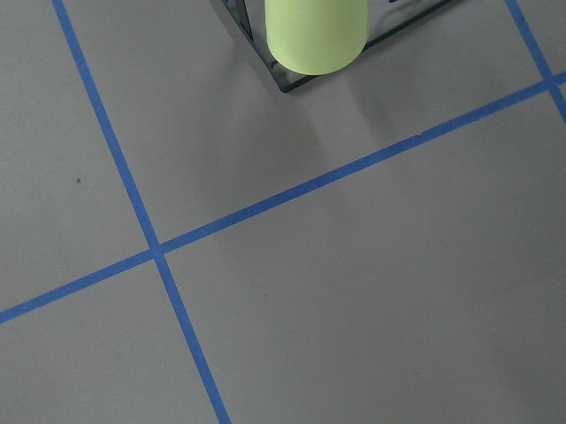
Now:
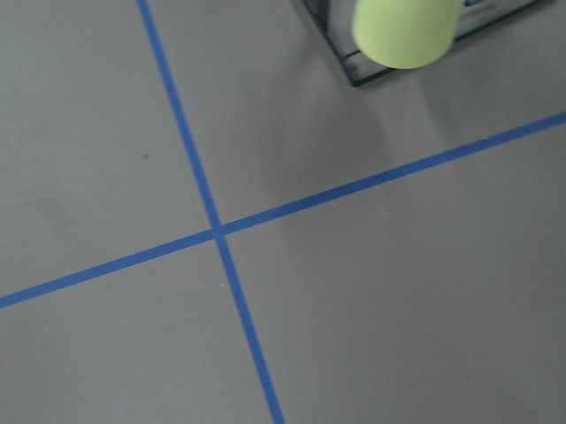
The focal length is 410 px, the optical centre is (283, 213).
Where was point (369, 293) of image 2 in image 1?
[314, 301]
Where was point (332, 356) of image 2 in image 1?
[282, 368]
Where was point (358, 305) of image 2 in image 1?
[304, 313]
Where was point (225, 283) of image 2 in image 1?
[167, 303]
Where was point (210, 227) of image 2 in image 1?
[148, 247]
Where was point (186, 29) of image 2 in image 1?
[108, 46]
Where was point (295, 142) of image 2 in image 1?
[228, 153]
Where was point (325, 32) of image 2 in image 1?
[251, 39]
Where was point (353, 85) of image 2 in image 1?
[282, 91]
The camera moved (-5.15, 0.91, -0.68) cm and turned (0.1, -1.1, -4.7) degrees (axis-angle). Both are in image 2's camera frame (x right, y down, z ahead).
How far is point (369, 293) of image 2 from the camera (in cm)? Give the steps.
Match in image 1: (314, 301)
Lens distortion: small
Corrected for the turn = (314, 301) rotated by (-0.1, 1.1, 4.7) degrees = (315, 304)
Parallax in x = 315 - 369 = -54 px
Pixels from centre = 315 - 283 = 32 px
Depth = (focal length × move right - pixels from centre × move ahead) / parallax = (410 × (-5.15) - 32 × (-0.68)) / (-54) = (-2111.5 - (-21.76)) / (-54) = -2089.74 / (-54) = 38.7 cm
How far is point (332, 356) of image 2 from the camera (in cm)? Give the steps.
Match in image 1: (282, 368)
Lens distortion: small
Corrected for the turn = (282, 368) rotated by (-0.1, 1.1, 4.7) degrees = (277, 369)
Parallax in x = 277 - 332 = -55 px
Pixels from centre = 277 - 283 = -6 px
Depth = (focal length × move right - pixels from centre × move ahead) / parallax = (410 × (-5.15) - (-6) × (-0.68)) / (-55) = (-2111.5 - 4.08) / (-55) = -2115.58 / (-55) = 38.5 cm
